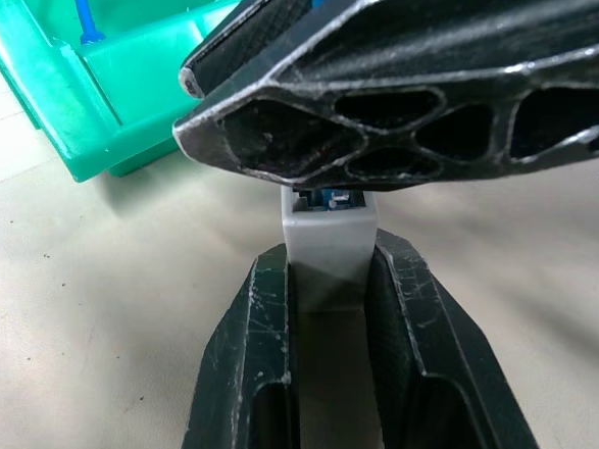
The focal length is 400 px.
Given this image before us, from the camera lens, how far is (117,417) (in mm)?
81

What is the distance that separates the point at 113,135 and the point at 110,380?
0.197 ft

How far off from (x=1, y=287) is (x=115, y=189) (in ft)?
0.130

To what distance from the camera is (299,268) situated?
0.276 ft

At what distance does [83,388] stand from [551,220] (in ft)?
0.409

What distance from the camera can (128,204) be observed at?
0.387ft

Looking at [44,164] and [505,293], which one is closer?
[505,293]

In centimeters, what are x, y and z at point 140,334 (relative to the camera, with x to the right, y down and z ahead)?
(-3.7, 2.5, 9.2)

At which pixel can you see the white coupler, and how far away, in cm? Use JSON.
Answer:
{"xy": [327, 252], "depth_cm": 8.0}

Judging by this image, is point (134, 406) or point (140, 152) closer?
point (134, 406)

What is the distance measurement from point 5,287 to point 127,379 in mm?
45

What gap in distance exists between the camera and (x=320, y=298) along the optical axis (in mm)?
90

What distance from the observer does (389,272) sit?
7.5 centimetres

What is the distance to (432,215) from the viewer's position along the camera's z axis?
0.113 metres

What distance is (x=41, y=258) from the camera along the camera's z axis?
0.107 m

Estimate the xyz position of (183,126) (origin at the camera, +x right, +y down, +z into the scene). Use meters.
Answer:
(-0.018, -0.015, 0.061)

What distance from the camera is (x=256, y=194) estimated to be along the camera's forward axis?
0.121 m

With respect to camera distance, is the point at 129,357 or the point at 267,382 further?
the point at 129,357
